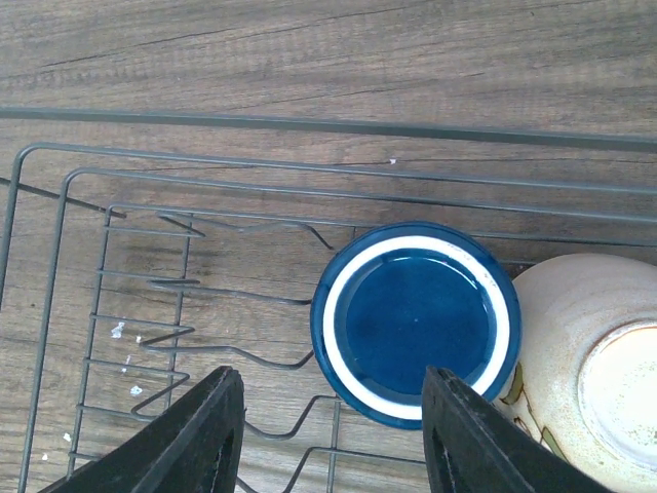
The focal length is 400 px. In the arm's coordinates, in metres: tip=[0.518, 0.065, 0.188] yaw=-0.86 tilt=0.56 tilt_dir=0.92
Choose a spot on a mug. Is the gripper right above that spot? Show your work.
Mug: pixel (416, 321)
Where the gripper would land: (354, 352)
Error right in the picture ≈ 0.024 m
Error up in the picture ≈ 0.012 m
Picture right, in the arm's axes = (cos(yaw), sin(yaw)) = (cos(-0.86), sin(-0.86)) = (0.652, -0.758)
Picture up, in the arm's axes = (-sin(yaw), cos(yaw)) = (0.758, 0.652)
Move = error right * picture right + error up * picture up = 0.024 * (0.652, -0.758) + 0.012 * (0.758, 0.652) = (0.025, -0.010) m
Goal = tip + move = (0.518, 0.065) + (0.025, -0.010) = (0.543, 0.055) m
Length of the move = sqrt(0.025^2 + (-0.010)^2) = 0.027 m
Lined up (within 0.02 m)? 0.027 >= 0.02, so no
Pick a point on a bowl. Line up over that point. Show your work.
Bowl: pixel (595, 359)
Where the gripper would land: (354, 352)
Error right in the picture ≈ 0.097 m
Error up in the picture ≈ -0.004 m
Picture right, in the arm's axes = (cos(yaw), sin(yaw)) = (cos(-0.86), sin(-0.86)) = (0.652, -0.758)
Picture up, in the arm's axes = (-sin(yaw), cos(yaw)) = (0.758, 0.652)
Move = error right * picture right + error up * picture up = 0.097 * (0.652, -0.758) + (-0.004) * (0.758, 0.652) = (0.060, -0.076) m
Goal = tip + move = (0.518, 0.065) + (0.060, -0.076) = (0.578, -0.011) m
Length of the move = sqrt(0.060^2 + (-0.076)^2) = 0.097 m
Lined up to begin with (within 0.02 m)? 0.097 >= 0.02, so no
